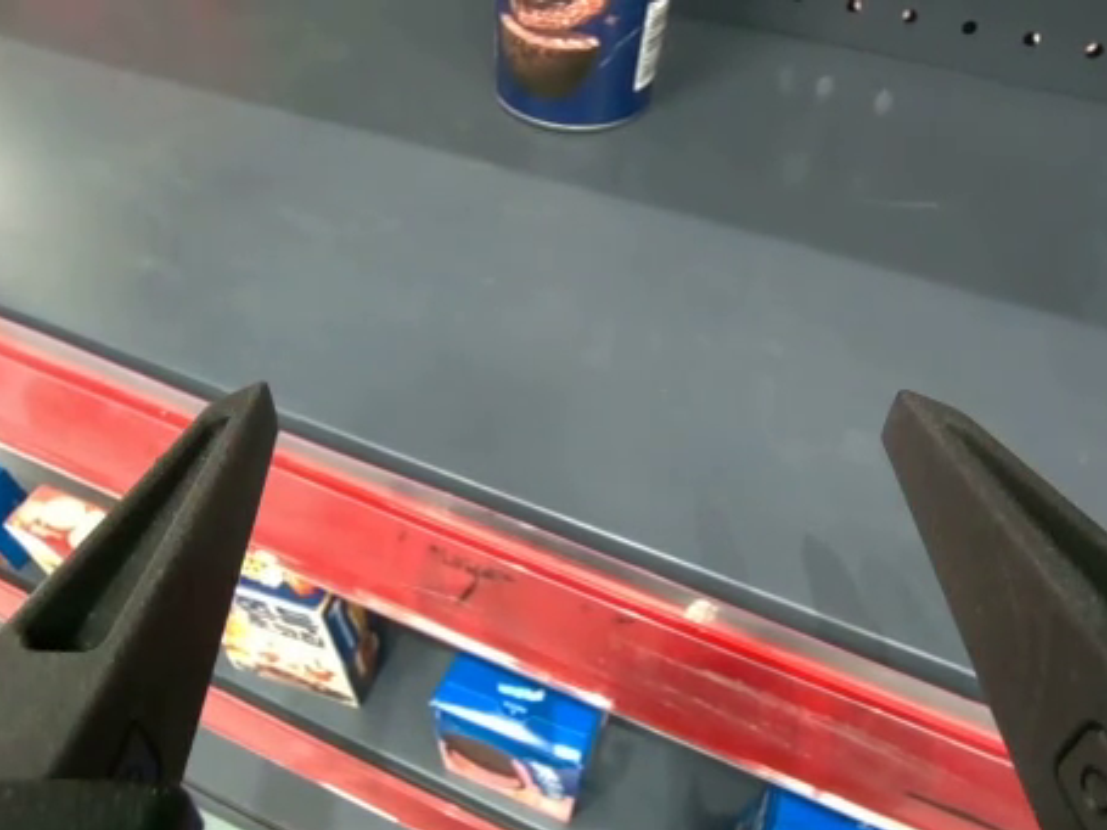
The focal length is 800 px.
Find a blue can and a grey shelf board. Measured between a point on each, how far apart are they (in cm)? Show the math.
Blue can: at (577, 47), depth ≈ 31.2 cm
Grey shelf board: at (616, 317), depth ≈ 27.6 cm
Offset in the image plane ≈ 11.2 cm
Depth offset = 31.2 - 27.6 = 3.6 cm
Straight-line distance = √(offset in the image plane² + depth offset²) = √(11.2² + 3.6²) = 11.8 cm
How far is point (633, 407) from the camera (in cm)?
25.4
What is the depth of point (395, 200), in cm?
30.8
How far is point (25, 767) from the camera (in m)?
0.06
